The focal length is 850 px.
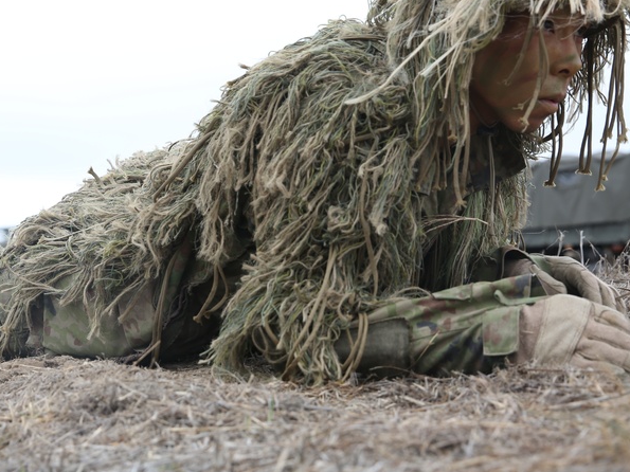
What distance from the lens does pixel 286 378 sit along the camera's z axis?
2182 millimetres

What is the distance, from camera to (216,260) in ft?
7.83

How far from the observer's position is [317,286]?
219cm

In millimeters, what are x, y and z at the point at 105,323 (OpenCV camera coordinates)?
(-654, 273, 2622)

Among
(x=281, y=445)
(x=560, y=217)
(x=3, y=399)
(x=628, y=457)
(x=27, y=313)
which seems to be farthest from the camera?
(x=560, y=217)

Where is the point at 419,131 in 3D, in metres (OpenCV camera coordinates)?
(0.27, -0.27, 2.22)

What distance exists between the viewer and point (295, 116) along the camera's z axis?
226 cm

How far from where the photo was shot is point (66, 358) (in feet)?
8.57

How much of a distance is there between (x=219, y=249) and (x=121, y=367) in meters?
0.42

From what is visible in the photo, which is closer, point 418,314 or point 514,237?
point 418,314

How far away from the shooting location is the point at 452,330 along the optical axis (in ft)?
7.00

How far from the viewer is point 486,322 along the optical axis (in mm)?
2118

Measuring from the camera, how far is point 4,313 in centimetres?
294

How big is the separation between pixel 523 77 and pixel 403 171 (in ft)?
1.44

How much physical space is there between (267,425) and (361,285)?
2.06 feet

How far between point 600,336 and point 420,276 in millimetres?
672

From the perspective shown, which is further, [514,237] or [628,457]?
[514,237]

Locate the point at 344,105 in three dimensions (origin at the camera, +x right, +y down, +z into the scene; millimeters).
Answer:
(76, -338, 2213)

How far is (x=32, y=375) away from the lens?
2309mm

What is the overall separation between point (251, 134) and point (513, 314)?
83cm

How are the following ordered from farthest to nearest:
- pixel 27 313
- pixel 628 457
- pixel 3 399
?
1. pixel 27 313
2. pixel 3 399
3. pixel 628 457

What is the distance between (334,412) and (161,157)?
57.1 inches

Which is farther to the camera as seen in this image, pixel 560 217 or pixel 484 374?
pixel 560 217
